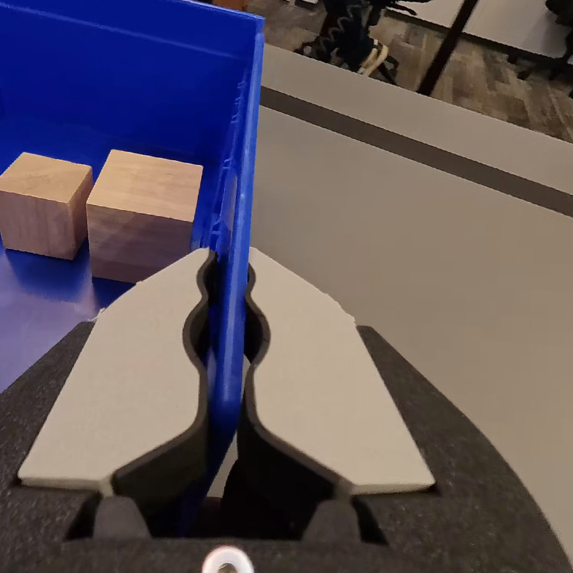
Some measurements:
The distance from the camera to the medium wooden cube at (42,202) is 189 millimetres.
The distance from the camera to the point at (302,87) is 483 millimetres.
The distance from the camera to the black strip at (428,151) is 447 millimetres.
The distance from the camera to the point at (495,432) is 230 millimetres.
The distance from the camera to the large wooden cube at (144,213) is 186 millimetres.
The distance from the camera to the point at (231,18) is 267 millimetres.
